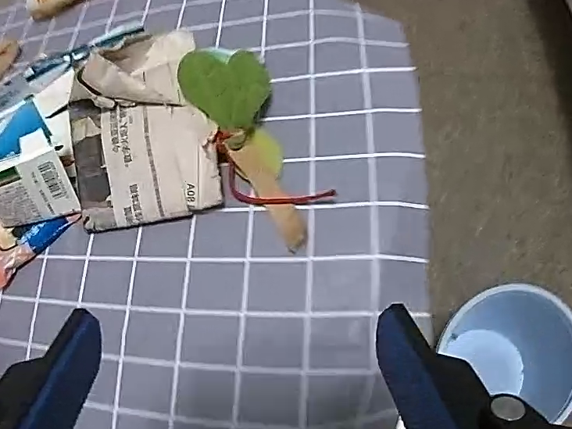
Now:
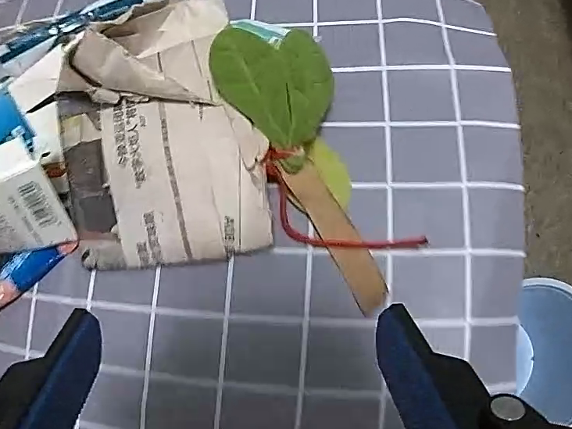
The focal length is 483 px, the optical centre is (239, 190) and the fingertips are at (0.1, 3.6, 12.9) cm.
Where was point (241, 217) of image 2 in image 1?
[199, 184]
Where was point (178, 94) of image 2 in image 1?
[156, 98]
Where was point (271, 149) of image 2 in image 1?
[219, 132]
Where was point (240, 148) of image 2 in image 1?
[199, 135]
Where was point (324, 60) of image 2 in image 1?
[264, 72]
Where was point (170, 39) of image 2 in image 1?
[153, 62]
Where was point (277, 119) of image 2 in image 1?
[223, 110]
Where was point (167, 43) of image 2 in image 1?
[150, 65]
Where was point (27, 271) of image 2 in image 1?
[41, 237]
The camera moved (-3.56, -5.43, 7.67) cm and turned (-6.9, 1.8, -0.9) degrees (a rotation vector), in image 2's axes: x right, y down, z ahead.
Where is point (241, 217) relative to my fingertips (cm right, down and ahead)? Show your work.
Same point in image 1: (199, 184)
Lens distortion: small
Corrected for the turn = (199, 184) rotated by (6.9, -1.8, 0.9) degrees = (184, 125)
Shift in y = 125 − 217 = -92 px
Pixels from centre = 125 − 190 = -65 px
Depth = (focal length × move down − pixels from centre × move ahead) ÷ shift = (483 × (-5.43) − (-65) × 7.67) ÷ (-92) = (-2622.69 − (-498.55)) ÷ (-92) = -2124.14 ÷ (-92) = 23.1 cm
Right of the camera = (x − centre x) × depth ÷ focal length = (241 − 239) × 23.1 ÷ 483 = 0.1 cm
Down from the camera = (y − centre y) × depth ÷ focal length = (217 − 190) × 23.1 ÷ 483 = 1.3 cm
Offset = (right, down, depth) − fingertips = (0.1, 1.3, 23.1) − (0.1, 3.6, 12.9) = (0.0, -2.3, 10.2) cm
Between the fingers? no
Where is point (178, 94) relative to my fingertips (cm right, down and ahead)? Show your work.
Same point in image 1: (156, 98)
Lens distortion: small
Corrected for the turn = (156, 98) rotated by (6.9, -1.8, 0.9) degrees = (139, 34)
Shift in y = 34 − 94 = -60 px
Pixels from centre = 34 − 190 = -156 px
Depth = (focal length × move down − pixels from centre × move ahead) ÷ shift = (483 × (-5.43) − (-156) × 7.67) ÷ (-60) = (-2622.69 − (-1196.52)) ÷ (-60) = -1426.17 ÷ (-60) = 23.8 cm
Right of the camera = (x − centre x) × depth ÷ focal length = (178 − 239) × 23.8 ÷ 483 = -3.0 cm
Down from the camera = (y − centre y) × depth ÷ focal length = (94 − 190) × 23.8 ÷ 483 = -4.7 cm
Offset = (right, down, depth) − fingertips = (-3.0, -4.7, 23.8) − (0.1, 3.6, 12.9) = (-3.1, -8.3, 10.9) cm
Between the fingers? no
